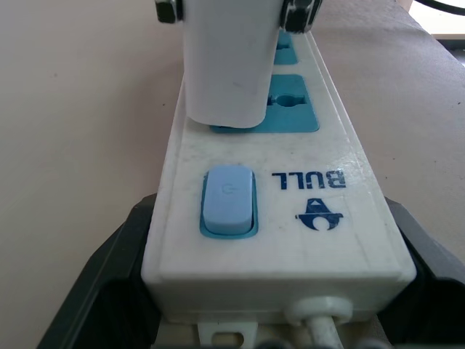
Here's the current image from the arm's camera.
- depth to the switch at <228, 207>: 2.6 in
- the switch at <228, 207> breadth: 0.5 in
